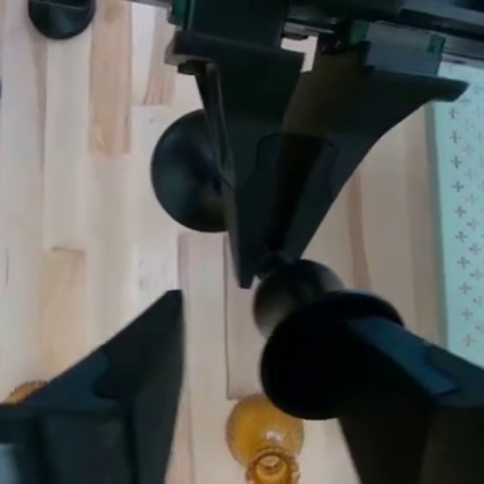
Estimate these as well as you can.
1. Please report the distance between the fingertips and the black thin-stemmed holder @ 67,20. Report lengths in cm. Reply in plain English.
The fingertips are 43.3 cm from the black thin-stemmed holder @ 67,20.
